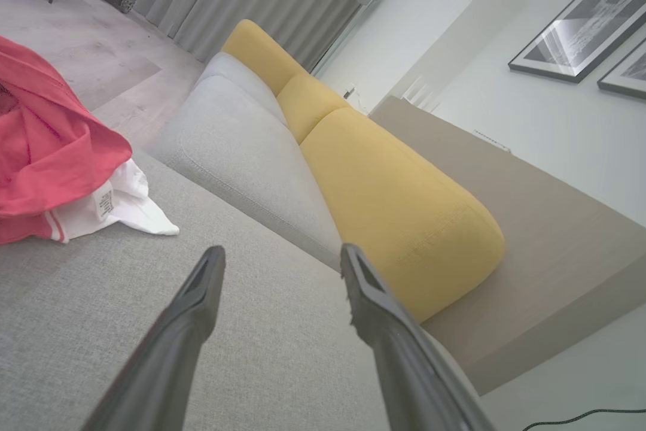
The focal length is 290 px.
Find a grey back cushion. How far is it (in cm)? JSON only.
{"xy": [225, 144], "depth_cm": 71.7}
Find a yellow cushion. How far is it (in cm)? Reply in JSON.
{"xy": [420, 225], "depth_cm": 76.4}
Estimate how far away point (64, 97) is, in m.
0.22
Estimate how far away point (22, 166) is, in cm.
20.4
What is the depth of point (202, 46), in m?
3.26
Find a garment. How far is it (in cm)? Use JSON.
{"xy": [8, 151], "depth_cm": 19.4}
